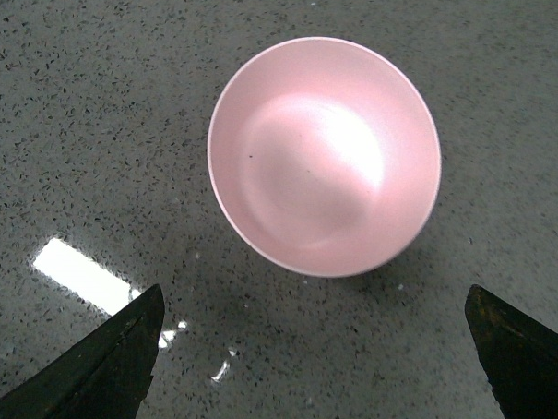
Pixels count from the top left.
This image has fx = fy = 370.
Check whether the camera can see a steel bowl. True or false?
False.
How far is it from the bowl at column 324, row 156 over to the spot at column 382, row 215? Answer in a sentence. Not visible? Then just say none.
The bowl at column 324, row 156 and the spot at column 382, row 215 sit about 0.051 m from each other.
